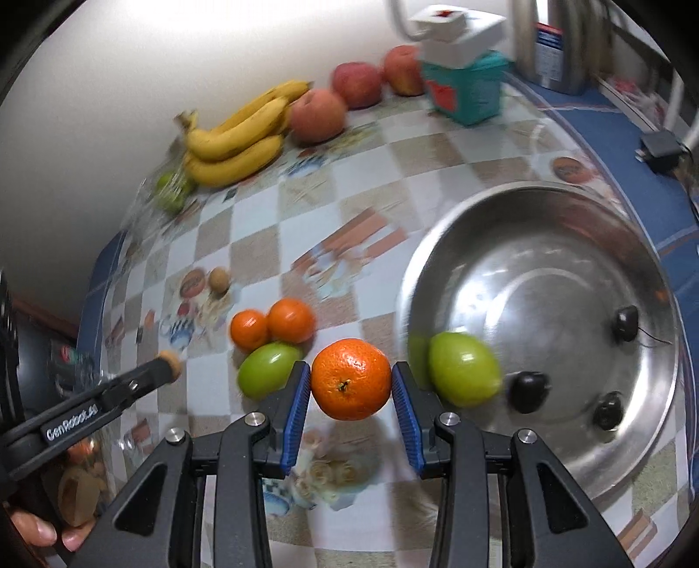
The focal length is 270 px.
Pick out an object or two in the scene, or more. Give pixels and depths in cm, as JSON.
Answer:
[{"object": "steel bowl", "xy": [546, 206], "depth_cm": 15.8}]

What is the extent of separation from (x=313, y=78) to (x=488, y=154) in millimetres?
296

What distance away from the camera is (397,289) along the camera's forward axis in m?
0.20

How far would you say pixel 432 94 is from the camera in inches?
9.20

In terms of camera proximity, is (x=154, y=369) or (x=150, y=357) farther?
(x=150, y=357)

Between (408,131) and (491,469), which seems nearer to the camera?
(491,469)

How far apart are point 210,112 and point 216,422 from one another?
0.47m

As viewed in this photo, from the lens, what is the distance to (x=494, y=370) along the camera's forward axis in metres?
0.13

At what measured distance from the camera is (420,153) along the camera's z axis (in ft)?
0.78

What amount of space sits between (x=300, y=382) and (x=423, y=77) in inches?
12.97

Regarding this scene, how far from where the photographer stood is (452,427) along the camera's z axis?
0.07 meters

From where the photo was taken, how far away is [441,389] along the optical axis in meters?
0.14

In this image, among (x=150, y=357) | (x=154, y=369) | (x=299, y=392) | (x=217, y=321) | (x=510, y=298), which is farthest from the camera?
(x=150, y=357)

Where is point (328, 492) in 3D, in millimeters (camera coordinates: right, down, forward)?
(-15, 144, 163)

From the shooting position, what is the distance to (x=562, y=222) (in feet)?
0.52

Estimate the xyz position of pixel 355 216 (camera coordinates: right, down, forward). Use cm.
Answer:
(0.7, -7.7, 23.6)

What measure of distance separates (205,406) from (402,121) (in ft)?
1.26

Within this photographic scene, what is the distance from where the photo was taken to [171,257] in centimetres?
32.8
